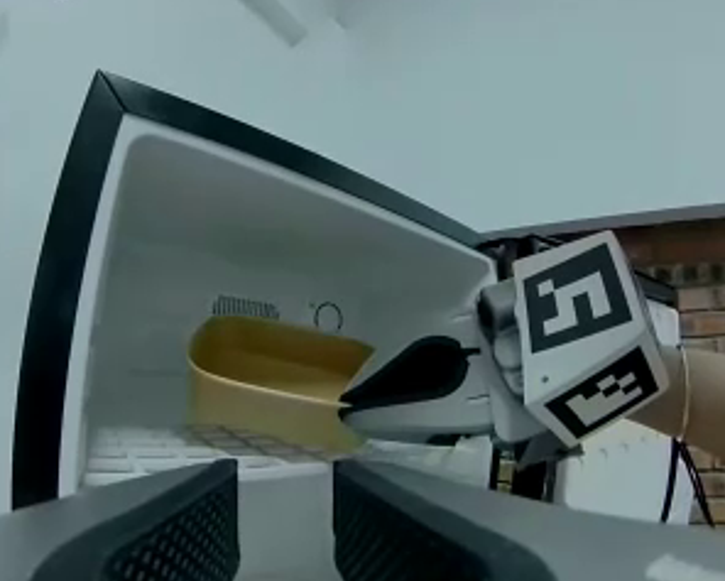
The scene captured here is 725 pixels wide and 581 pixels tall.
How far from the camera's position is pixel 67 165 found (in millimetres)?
137

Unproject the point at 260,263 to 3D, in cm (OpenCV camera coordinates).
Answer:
(-11.5, -3.1, 40.7)

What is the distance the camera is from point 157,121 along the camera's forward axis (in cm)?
17.0

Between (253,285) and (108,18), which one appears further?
(108,18)

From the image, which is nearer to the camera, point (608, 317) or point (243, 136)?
point (608, 317)

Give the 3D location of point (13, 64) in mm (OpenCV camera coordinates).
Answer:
(-555, -384, 383)

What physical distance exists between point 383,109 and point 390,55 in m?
0.220

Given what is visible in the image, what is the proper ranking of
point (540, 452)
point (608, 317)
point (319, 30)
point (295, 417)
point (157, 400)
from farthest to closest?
point (319, 30) > point (157, 400) > point (295, 417) > point (540, 452) > point (608, 317)

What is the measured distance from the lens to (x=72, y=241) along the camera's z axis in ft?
0.449

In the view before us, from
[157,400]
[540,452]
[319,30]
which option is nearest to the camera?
[540,452]

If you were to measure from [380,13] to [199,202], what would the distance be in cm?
135.1

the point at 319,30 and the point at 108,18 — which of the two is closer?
the point at 108,18

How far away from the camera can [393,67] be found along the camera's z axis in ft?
3.633

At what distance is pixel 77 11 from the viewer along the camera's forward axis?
18.57 inches

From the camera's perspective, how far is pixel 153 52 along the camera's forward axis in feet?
2.055

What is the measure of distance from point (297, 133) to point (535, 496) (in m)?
1.014

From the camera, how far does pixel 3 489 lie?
1.139ft

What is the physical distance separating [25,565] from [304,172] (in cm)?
23.5

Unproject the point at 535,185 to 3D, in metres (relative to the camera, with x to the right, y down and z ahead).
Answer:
(0.412, -0.245, 0.847)

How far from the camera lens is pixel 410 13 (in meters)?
1.116

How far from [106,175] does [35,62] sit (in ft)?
1.967

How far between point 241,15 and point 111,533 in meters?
1.200

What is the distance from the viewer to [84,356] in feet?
0.449
